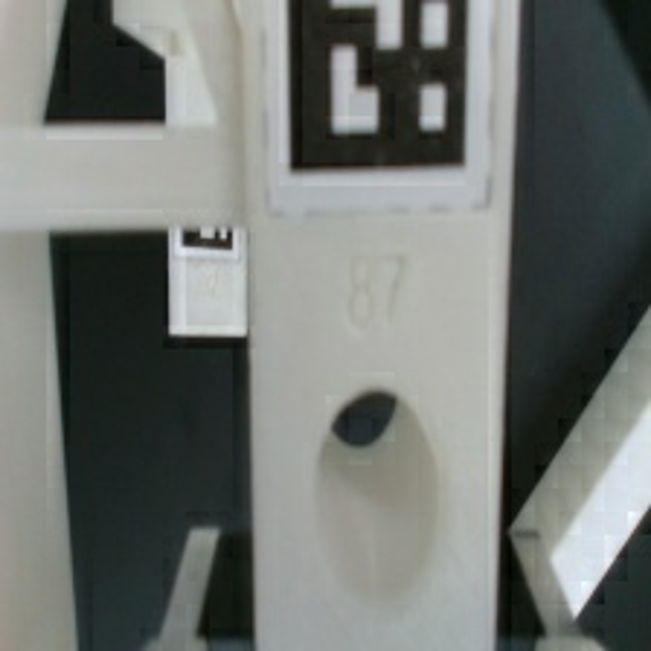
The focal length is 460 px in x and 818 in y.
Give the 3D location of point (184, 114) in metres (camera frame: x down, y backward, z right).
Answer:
(-0.045, -0.180, -0.057)

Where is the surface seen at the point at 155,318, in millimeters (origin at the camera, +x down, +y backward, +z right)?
(-1, -216, -82)

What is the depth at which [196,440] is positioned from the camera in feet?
0.728

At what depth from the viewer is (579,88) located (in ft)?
0.677

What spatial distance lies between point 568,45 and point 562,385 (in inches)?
3.45

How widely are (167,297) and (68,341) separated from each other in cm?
4.8

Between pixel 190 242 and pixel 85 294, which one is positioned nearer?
pixel 190 242

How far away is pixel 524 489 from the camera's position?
225 millimetres

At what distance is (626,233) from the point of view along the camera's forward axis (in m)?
0.213

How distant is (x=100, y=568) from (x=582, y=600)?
22.6cm

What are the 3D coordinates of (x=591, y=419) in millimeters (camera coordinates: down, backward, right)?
(26, -215, 122)

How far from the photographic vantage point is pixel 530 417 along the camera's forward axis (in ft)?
0.728

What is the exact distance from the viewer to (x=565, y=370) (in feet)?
0.720

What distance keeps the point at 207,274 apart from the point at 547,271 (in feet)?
0.504

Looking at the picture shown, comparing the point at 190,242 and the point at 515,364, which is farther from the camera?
the point at 515,364

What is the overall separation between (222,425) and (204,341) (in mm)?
25

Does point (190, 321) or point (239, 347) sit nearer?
point (190, 321)

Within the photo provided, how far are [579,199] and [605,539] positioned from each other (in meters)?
0.085

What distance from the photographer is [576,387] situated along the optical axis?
220mm

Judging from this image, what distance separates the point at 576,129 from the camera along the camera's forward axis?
0.208 meters

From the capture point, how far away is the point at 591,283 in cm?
21.5
